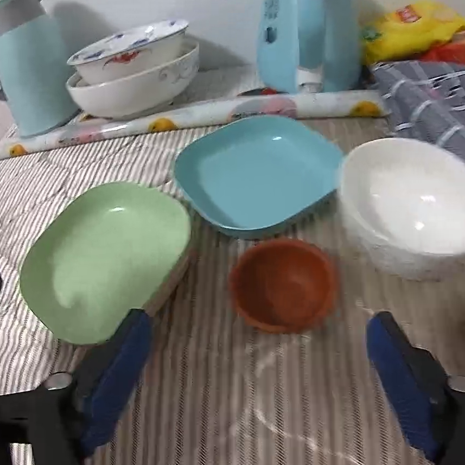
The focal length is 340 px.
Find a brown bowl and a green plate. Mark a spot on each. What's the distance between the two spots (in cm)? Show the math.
Brown bowl: pixel (281, 281), depth ≈ 23.8 cm
Green plate: pixel (107, 254), depth ≈ 26.4 cm
Offset in the image plane ≈ 14.7 cm
Depth offset = 26.4 - 23.8 = 2.6 cm
Straight-line distance = √(offset in the image plane² + depth offset²) = √(14.7² + 2.6²) = 14.9 cm
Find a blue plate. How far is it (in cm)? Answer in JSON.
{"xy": [252, 176], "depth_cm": 31.4}
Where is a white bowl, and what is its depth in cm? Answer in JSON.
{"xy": [417, 210], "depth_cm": 25.3}
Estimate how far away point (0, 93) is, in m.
0.372
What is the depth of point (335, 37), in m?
0.347
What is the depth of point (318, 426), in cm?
17.6
